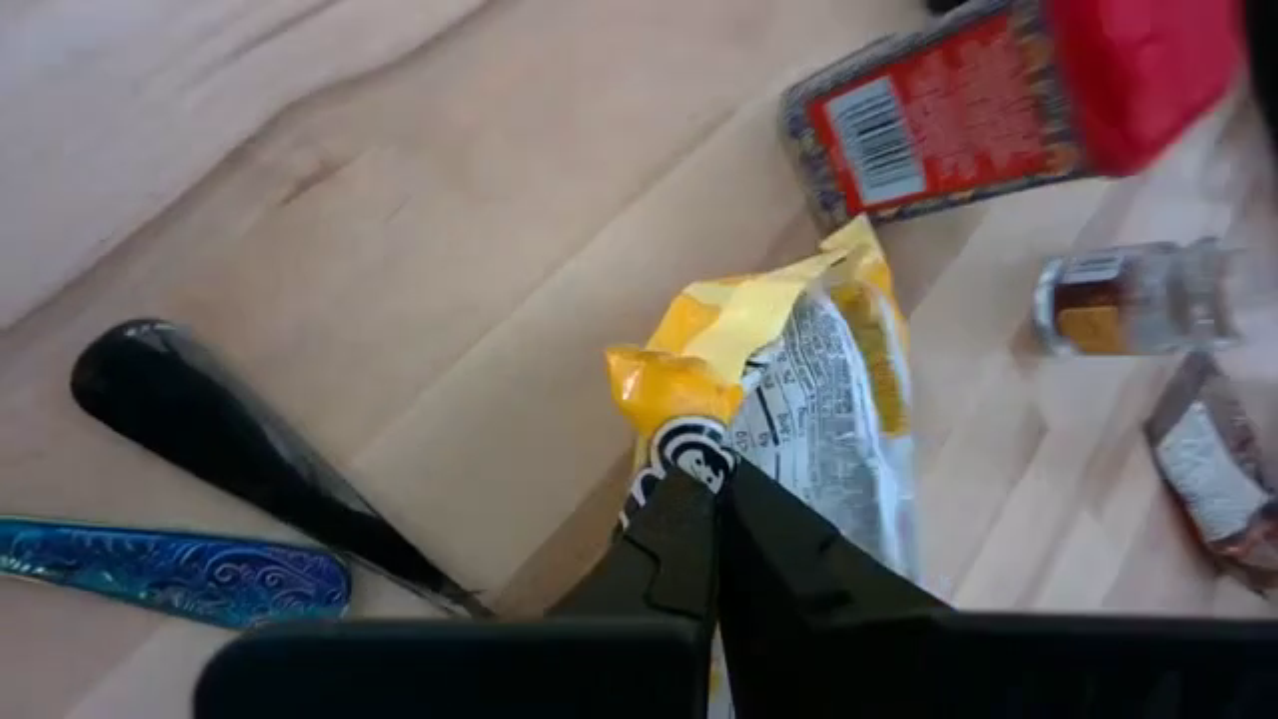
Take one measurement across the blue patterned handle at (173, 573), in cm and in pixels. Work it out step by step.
Real size ≈ 1.5 cm
Endpoints: (170, 614), (178, 532)
Size in the image = √((178 - 170)² + (614 - 532)²) = 82 px
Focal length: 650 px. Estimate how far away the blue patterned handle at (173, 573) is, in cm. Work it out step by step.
Depth = focal length · real size / size in the image = 650 · 1.5 / 82 = 11.9 cm
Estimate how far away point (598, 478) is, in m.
0.156
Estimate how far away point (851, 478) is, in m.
0.142
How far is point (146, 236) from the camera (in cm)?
11.1
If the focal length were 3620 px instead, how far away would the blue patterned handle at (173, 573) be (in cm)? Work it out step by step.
Depth = focal length · real size / size in the image = 3620 · 1.5 / 82 = 66.2 cm
